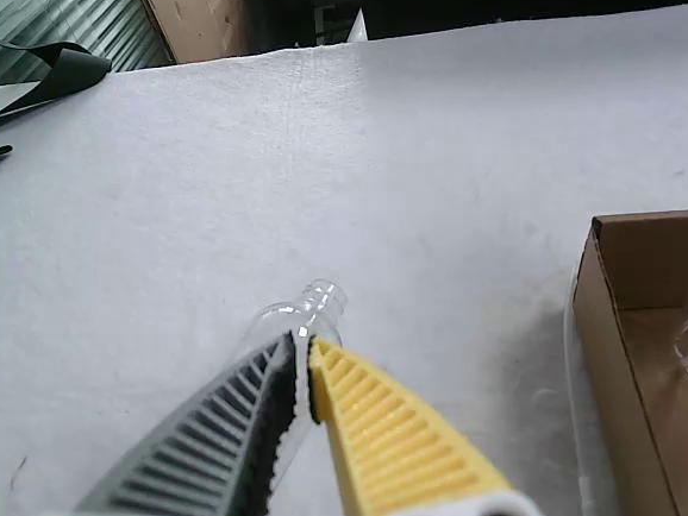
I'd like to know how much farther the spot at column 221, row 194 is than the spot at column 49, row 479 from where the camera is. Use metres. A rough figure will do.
0.11 meters
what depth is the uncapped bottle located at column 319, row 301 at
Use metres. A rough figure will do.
0.26 meters
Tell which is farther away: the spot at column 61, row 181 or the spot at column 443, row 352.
the spot at column 61, row 181
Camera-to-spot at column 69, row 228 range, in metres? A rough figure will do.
0.33 meters
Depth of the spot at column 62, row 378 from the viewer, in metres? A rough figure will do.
0.25 meters
